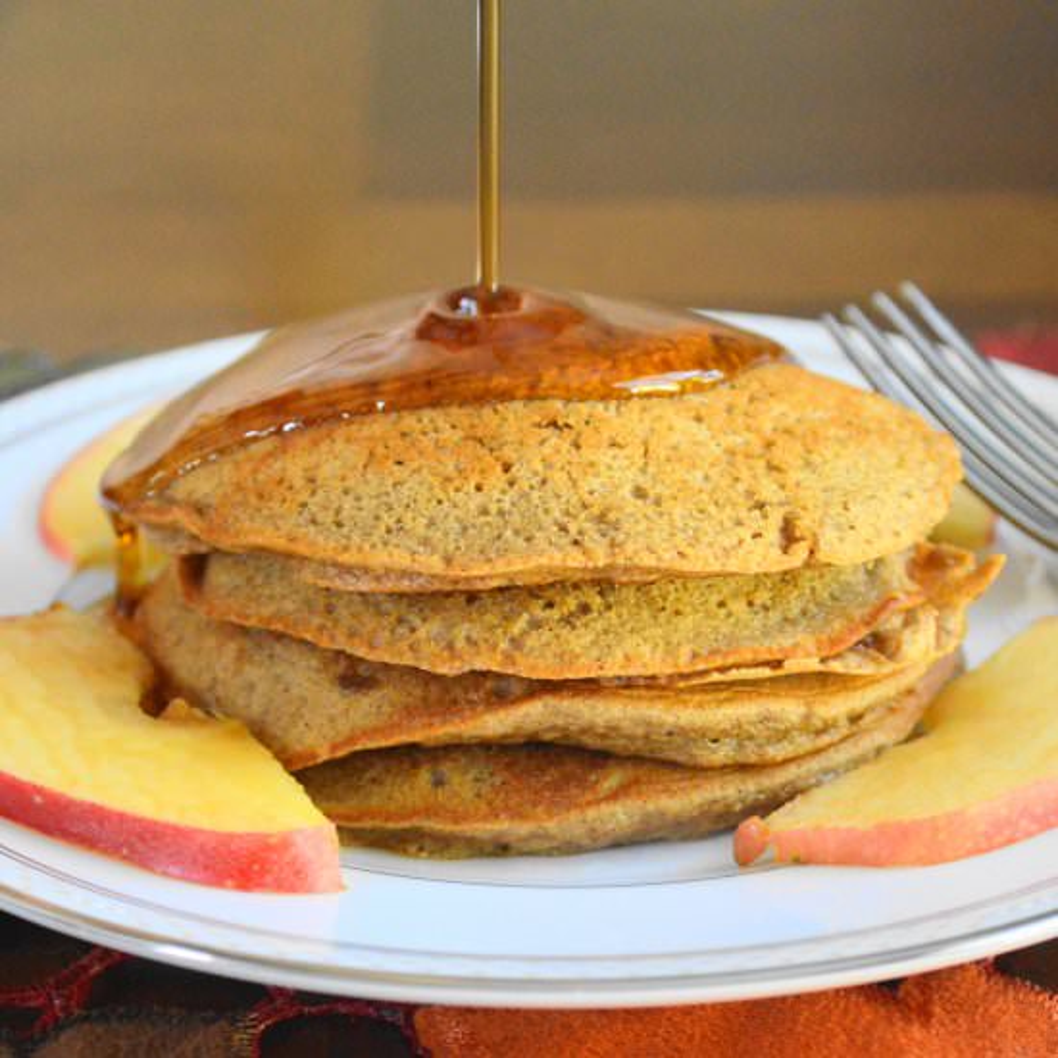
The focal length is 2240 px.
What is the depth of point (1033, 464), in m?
0.34
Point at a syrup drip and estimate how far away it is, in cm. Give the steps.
Location: (125, 564)
Edges: (120, 514), (129, 616)
Size in pixels = √((129 - 120)² + (616 - 514)²) = 102 px
Actual size ≈ 1.4 cm
Depth = focal length · actual size / size in pixels = 2240 · 1.4 / 102 = 30.7 cm
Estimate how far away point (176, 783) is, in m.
0.25
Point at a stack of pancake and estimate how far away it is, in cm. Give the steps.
Location: (568, 608)
Edges: (145, 631), (991, 578)
Size in pixels = √((991 - 145)² + (631 - 578)²) = 848 px
Actual size ≈ 10.1 cm
Depth = focal length · actual size / size in pixels = 2240 · 10.1 / 848 = 26.7 cm
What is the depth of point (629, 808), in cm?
26.3
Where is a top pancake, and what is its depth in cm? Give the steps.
Location: (581, 485)
Edges: (125, 514), (957, 468)
Size in pixels = √((957 - 125)² + (514 - 468)²) = 833 px
Actual size ≈ 10.0 cm
Depth = focal length · actual size / size in pixels = 2240 · 10.0 / 833 = 26.9 cm
